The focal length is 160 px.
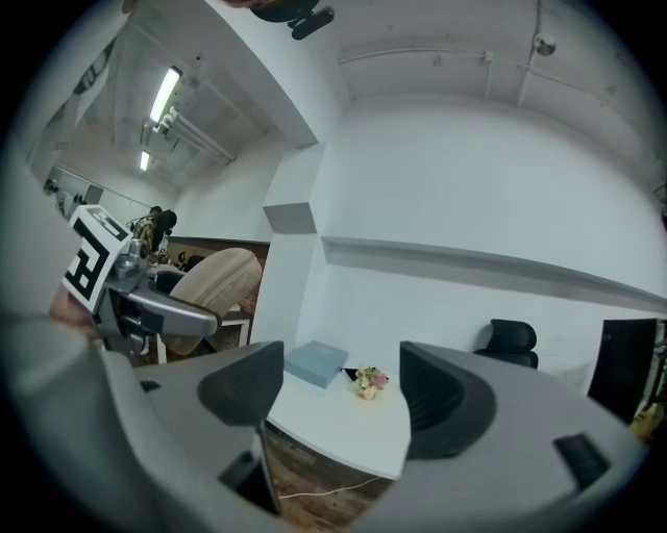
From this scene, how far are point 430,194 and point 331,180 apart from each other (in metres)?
0.667

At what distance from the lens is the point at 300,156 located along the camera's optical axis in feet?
3.337

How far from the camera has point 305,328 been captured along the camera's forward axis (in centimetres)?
95.8

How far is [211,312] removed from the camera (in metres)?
0.135

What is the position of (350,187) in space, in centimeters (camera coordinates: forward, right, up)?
(100.1, 9.1, 51.2)

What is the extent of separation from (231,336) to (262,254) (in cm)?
95.8

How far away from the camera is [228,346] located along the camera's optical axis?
4.594 feet

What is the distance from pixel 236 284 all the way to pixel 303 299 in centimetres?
78.8

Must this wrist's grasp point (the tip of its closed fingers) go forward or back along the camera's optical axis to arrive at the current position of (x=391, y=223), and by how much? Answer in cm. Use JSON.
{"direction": "forward", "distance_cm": 73.8}

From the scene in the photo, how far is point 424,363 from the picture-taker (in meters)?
0.065

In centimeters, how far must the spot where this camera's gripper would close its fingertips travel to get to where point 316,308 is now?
98.3

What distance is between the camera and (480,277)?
28.96 inches

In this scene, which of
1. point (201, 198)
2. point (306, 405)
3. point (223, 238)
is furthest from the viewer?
point (201, 198)

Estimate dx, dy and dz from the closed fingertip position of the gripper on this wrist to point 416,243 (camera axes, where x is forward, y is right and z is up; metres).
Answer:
(0.665, 0.423, 0.160)

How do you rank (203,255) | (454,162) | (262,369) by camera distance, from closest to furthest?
1. (262,369)
2. (454,162)
3. (203,255)

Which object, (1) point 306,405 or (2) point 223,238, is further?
(2) point 223,238

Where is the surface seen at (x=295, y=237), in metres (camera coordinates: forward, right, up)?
(1.053, -0.288, 0.176)

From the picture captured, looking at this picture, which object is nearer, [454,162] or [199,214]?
[454,162]

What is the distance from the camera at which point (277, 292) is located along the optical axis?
100.9 cm

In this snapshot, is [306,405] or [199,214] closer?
[306,405]

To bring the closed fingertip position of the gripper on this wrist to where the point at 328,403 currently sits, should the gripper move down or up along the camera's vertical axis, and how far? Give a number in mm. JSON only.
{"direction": "down", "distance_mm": 464}

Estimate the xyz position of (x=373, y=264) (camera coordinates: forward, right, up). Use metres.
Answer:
(1.002, 0.236, -0.011)

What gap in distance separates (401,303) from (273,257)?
919 millimetres

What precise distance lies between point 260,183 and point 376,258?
1.516 metres

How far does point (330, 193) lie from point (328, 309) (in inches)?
32.01

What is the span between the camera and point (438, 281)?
0.832m

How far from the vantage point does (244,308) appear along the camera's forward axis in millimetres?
1389
